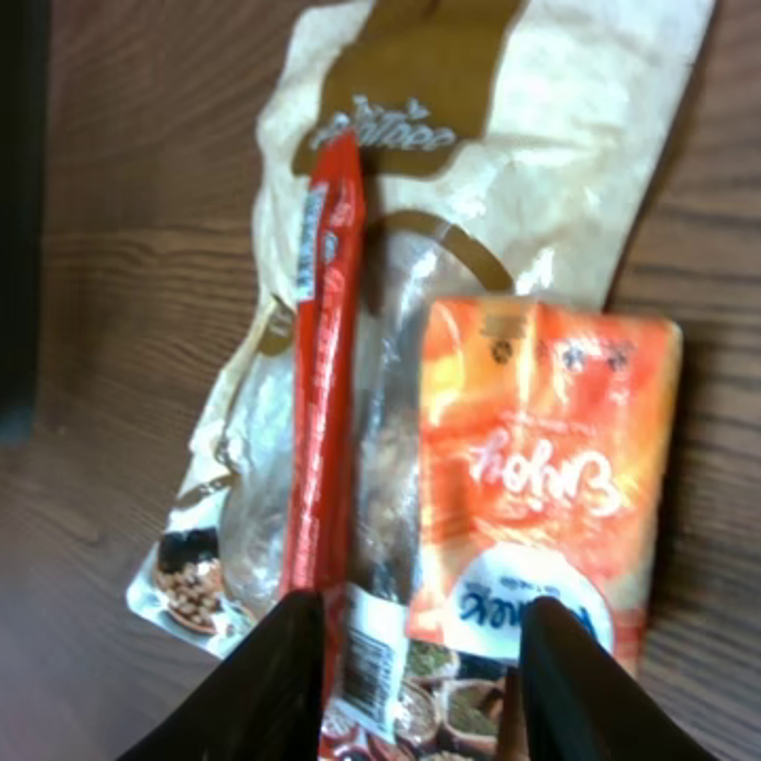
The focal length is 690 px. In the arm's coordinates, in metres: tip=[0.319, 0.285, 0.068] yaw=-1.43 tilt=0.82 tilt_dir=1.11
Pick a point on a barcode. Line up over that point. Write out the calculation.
Barcode: at (366, 664)
Where the gripper would land: (610, 556)
Offset right in the image ≈ -0.065 m
Offset up in the image ≈ -0.038 m
Image right, in the arm's axes = (cos(yaw), sin(yaw)) = (cos(-1.43), sin(-1.43)) = (0.140, -0.990)
Image up, in the arm's axes = (-sin(yaw), cos(yaw)) = (0.990, 0.140)
Move = offset right × image right + offset up × image up = -0.065 × (0.140, -0.990) + (-0.038) × (0.990, 0.140) = (-0.047, 0.059) m
New position = tip + move = (0.319, 0.285) + (-0.047, 0.059) = (0.272, 0.344) m
Length of the move = √((-0.047)² + 0.059²) = 0.075 m
Lined up to begin with (within 0.02 m)? 0.075 ≥ 0.02, so no
